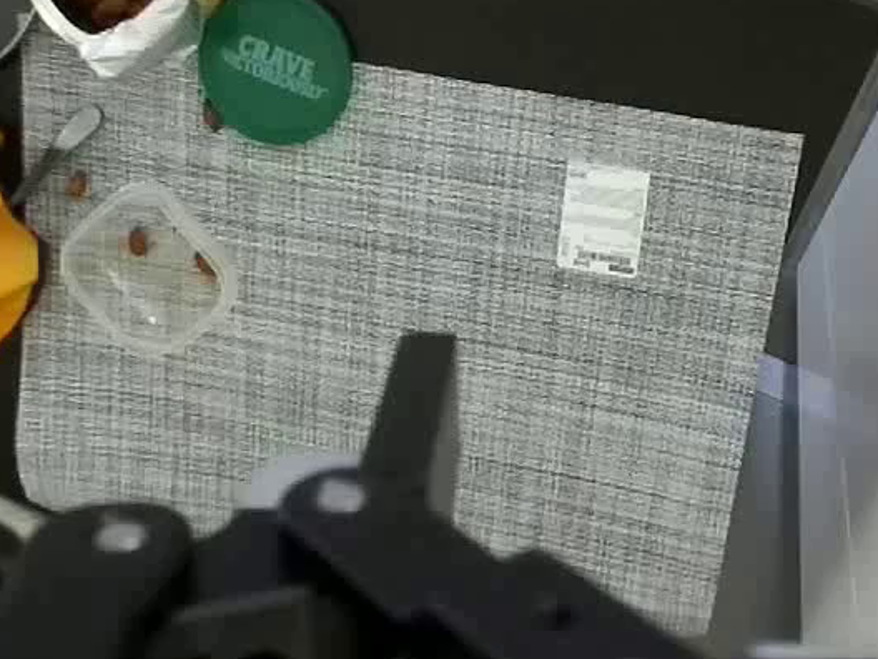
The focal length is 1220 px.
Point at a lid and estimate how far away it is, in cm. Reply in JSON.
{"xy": [273, 59], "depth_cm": 67.3}
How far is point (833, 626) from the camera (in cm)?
74.1
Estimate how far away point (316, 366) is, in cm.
73.9
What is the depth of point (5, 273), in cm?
70.0
